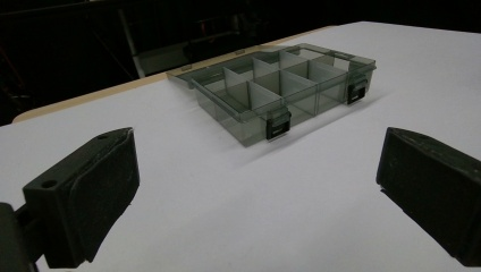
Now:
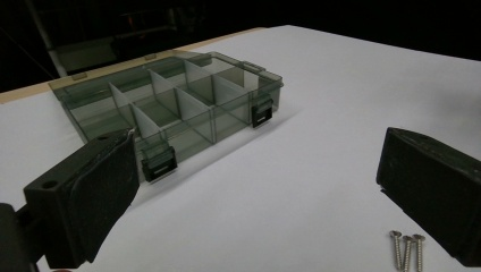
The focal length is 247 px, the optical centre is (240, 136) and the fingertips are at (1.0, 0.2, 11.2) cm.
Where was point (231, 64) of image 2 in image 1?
[321, 53]
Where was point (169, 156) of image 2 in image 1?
[286, 119]
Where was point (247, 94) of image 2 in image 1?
[345, 74]
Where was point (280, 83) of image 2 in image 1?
[373, 66]
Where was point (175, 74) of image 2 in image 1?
[271, 62]
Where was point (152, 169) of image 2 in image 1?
[274, 128]
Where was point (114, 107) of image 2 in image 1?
[224, 87]
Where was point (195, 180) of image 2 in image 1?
[305, 141]
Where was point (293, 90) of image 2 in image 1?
[380, 75]
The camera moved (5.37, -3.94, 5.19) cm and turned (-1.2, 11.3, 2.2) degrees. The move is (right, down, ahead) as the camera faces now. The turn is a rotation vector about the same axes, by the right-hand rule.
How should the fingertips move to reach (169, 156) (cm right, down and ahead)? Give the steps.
Match in image 1: (286, 119)
Lens distortion: small
Corrected for the turn = (286, 119) rotated by (1.2, -11.3, -2.2) degrees = (236, 113)
Disparity in x = 236 - 169 = 67 px
Pixels from centre = 236 - 240 = -4 px
Depth = (focal length · move right - pixels from centre · move ahead) / disparity = (247 · 5.37 - (-4) · 5.19) / 67 = (1326.39 - (-20.76)) / 67 = 1347.15 / 67 = 20.1 cm
Right of the camera = (x - centre x) · depth / focal length = (169 - 240) · 20.1 / 247 = -5.8 cm
Down from the camera = (y - centre y) · depth / focal length = (156 - 136) · 20.1 / 247 = 1.6 cm
From the fingertips = (right, down, depth) - fingertips = (-5.8, 1.6, 20.1) - (1.0, 0.2, 11.2) = (-6.8, 1.4, 8.9) cm
If I closed now, would that point be between the fingertips? no
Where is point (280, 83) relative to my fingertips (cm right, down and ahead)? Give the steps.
Match in image 1: (373, 66)
Lens distortion: small
Corrected for the turn = (373, 66) rotated by (1.2, -11.3, -2.2) degrees = (314, 62)
Disparity in x = 314 - 280 = 34 px
Pixels from centre = 314 - 240 = 74 px
Depth = (focal length · move right - pixels from centre · move ahead) / disparity = (247 · 5.37 - 74 · 5.19) / 34 = (1326.39 - 384.06) / 34 = 942.33 / 34 = 27.7 cm
Right of the camera = (x - centre x) · depth / focal length = (280 - 240) · 27.7 / 247 = 4.5 cm
Down from the camera = (y - centre y) · depth / focal length = (83 - 136) · 27.7 / 247 = -5.9 cm
From the fingertips = (right, down, depth) - fingertips = (4.5, -5.9, 27.7) - (1.0, 0.2, 11.2) = (3.5, -6.1, 16.5) cm
If I closed now, would that point be between the fingertips? no
